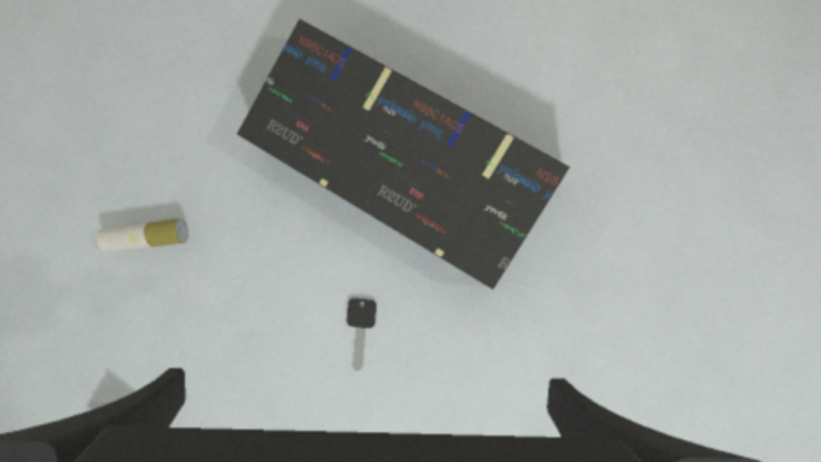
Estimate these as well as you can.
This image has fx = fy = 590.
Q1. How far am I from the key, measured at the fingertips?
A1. 26.6 centimetres

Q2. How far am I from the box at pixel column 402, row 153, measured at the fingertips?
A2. 24.1 centimetres

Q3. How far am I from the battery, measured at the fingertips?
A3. 33.5 centimetres

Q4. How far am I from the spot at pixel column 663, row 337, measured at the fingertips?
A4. 29.1 centimetres

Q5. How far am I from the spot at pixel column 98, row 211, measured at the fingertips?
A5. 38.7 centimetres

